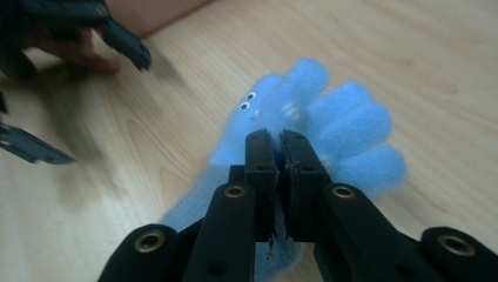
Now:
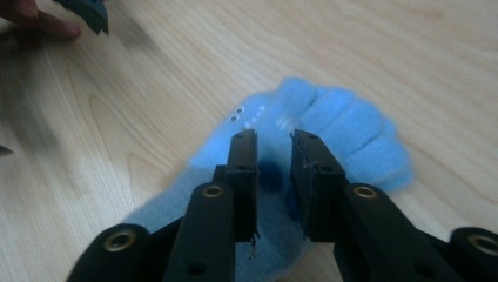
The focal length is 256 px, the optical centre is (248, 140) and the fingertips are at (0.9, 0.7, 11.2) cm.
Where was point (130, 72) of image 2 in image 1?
[161, 101]
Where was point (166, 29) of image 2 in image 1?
[190, 67]
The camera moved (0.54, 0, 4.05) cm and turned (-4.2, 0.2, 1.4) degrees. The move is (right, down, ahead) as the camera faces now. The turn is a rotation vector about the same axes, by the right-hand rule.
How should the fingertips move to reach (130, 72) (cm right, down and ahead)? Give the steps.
Match in image 1: (161, 101)
Lens distortion: small
Without the rotation = (161, 101) rotated by (4.2, -0.2, -1.4) degrees = (158, 84)
Shift in x = 158 - 130 = 28 px
Pixels from centre = 158 - 248 = -90 px
Depth = (focal length × move right - pixels from centre × move ahead) / shift = (256 × 0.54 - (-90) × 4.05) / 28 = (138.24 - (-364.5)) / 28 = 502.74 / 28 = 18.0 cm
Right of the camera = (x - centre x) × depth / focal length = (130 - 248) × 18.0 / 256 = -8.3 cm
Down from the camera = (y - centre y) × depth / focal length = (72 - 140) × 18.0 / 256 = -4.8 cm
From the fingertips = (right, down, depth) - fingertips = (-8.3, -4.8, 18.0) - (0.9, 0.7, 11.2) = (-9.2, -5.5, 6.8) cm
Between the fingers? no
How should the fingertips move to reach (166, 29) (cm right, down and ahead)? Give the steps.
Match in image 1: (190, 67)
Lens distortion: small
Without the rotation = (190, 67) rotated by (4.2, -0.2, -1.4) degrees = (186, 48)
Shift in x = 186 - 166 = 20 px
Pixels from centre = 186 - 248 = -62 px
Depth = (focal length × move right - pixels from centre × move ahead) / shift = (256 × 0.54 - (-62) × 4.05) / 20 = (138.24 - (-251.1)) / 20 = 389.34 / 20 = 19.5 cm
Right of the camera = (x - centre x) × depth / focal length = (166 - 248) × 19.5 / 256 = -6.2 cm
Down from the camera = (y - centre y) × depth / focal length = (29 - 140) × 19.5 / 256 = -8.5 cm
From the fingertips = (right, down, depth) - fingertips = (-6.2, -8.5, 19.5) - (0.9, 0.7, 11.2) = (-7.1, -9.2, 8.3) cm
Between the fingers? no
